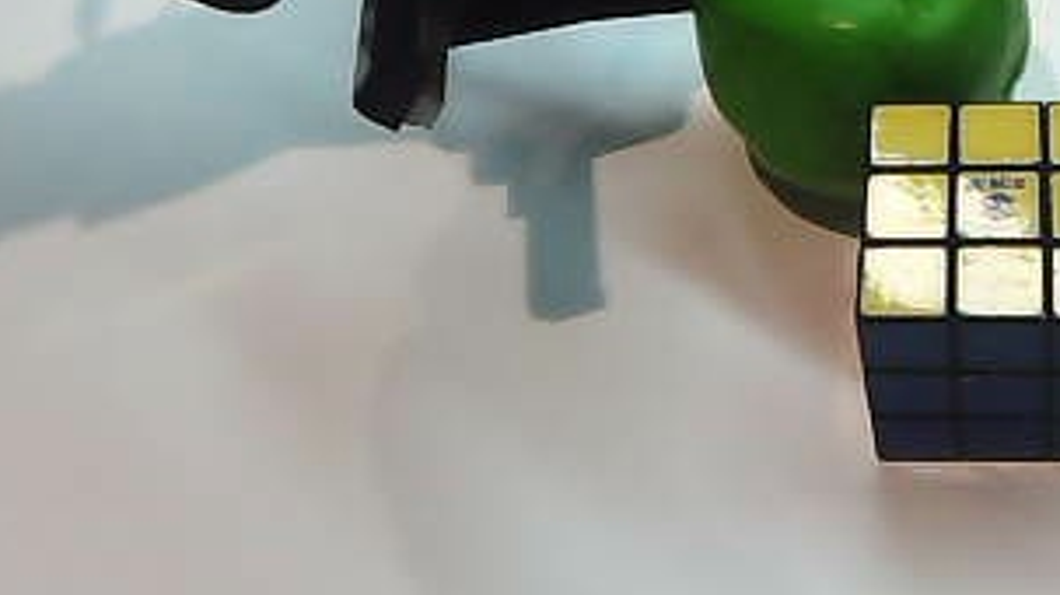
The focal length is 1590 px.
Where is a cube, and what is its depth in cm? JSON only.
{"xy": [1005, 281], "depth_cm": 31.5}
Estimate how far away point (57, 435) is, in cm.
39.2
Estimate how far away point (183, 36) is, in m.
0.474
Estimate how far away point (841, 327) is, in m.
0.383
